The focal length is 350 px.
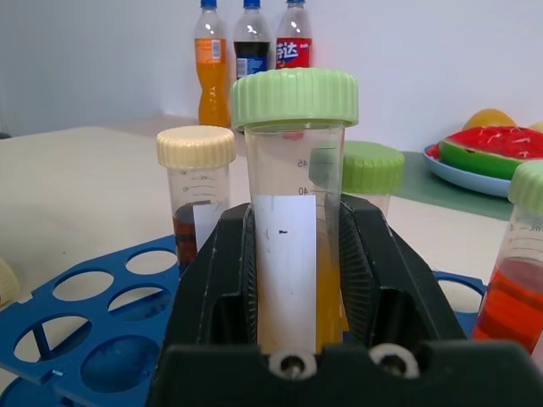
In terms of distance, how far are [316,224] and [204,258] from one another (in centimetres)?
2.8

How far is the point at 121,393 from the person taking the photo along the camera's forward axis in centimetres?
11.1

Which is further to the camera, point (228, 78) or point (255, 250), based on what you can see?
point (228, 78)

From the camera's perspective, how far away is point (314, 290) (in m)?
0.087

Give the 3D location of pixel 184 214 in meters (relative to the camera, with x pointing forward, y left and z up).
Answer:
(0.159, 0.039, -0.005)

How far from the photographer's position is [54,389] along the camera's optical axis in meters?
0.113

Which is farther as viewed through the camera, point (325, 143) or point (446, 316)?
point (325, 143)

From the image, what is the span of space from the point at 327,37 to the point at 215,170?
0.569 m

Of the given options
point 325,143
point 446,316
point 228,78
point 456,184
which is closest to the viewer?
point 446,316

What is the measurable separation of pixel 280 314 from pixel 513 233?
0.102 meters

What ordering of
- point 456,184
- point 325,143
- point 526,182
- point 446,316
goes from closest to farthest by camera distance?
point 446,316, point 325,143, point 526,182, point 456,184

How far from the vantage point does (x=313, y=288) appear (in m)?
0.087

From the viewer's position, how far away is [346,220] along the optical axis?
0.281ft

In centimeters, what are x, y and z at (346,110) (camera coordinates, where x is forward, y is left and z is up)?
(8.2, -1.7, 2.2)

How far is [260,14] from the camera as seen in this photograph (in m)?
0.667

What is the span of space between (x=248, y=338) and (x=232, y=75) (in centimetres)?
75.3

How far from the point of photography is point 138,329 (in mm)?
144

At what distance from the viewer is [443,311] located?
0.063m

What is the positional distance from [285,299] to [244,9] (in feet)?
2.289

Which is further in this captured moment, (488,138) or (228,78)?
(228,78)

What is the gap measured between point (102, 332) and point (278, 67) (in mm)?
601

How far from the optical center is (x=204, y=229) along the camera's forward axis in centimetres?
16.0

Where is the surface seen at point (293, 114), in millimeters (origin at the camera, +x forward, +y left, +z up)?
(77, -5, 19)
